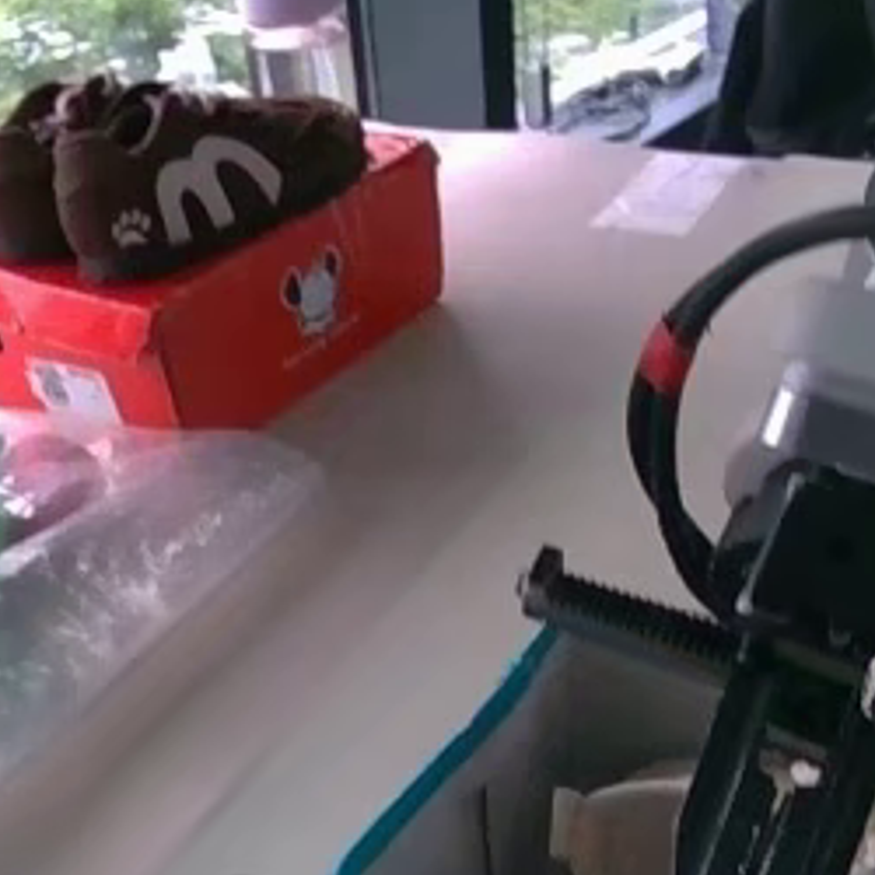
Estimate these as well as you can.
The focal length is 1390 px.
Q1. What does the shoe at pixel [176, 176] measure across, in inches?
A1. about 2.5 in

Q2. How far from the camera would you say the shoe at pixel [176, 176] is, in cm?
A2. about 55.2 cm

